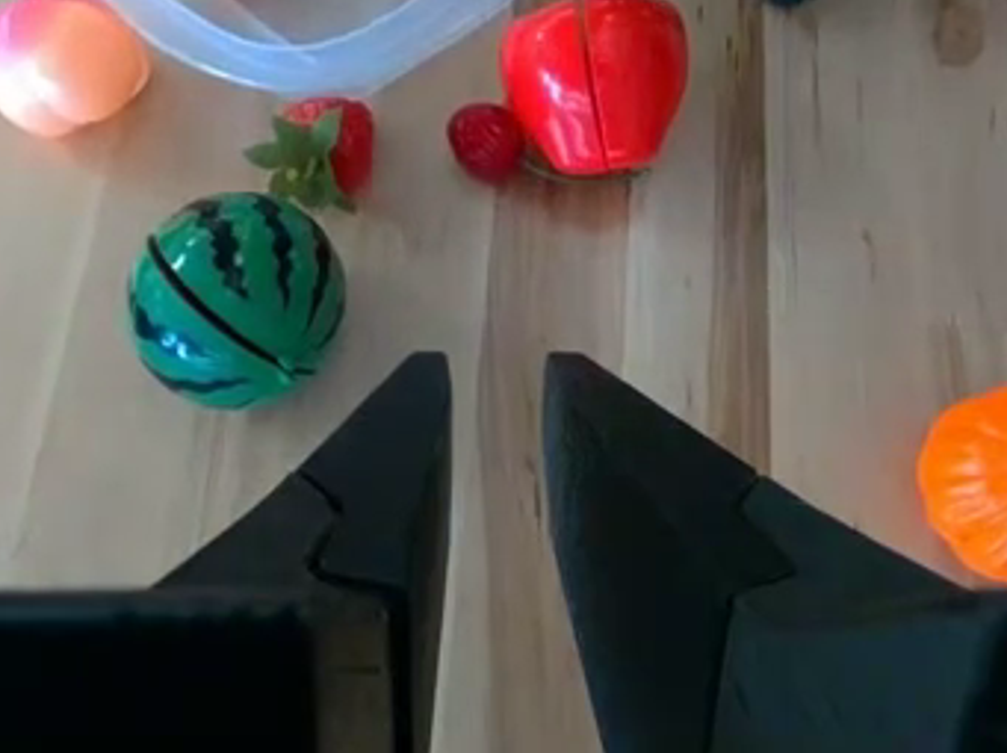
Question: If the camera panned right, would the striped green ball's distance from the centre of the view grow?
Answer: Yes

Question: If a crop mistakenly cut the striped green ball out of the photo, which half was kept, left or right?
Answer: Right

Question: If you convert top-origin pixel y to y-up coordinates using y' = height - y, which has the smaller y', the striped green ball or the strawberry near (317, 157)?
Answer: The striped green ball

